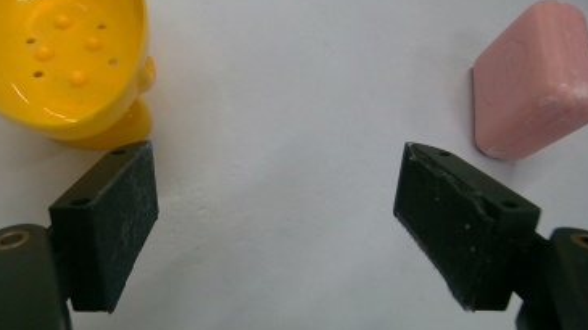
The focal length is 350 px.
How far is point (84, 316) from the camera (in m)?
0.13
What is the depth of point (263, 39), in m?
0.21
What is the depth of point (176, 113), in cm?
18.1
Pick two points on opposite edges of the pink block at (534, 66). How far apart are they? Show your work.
True size: about 8.0 cm
Edges: (534, 4), (534, 150)
Size in pixels = 150 - 4 = 146 px
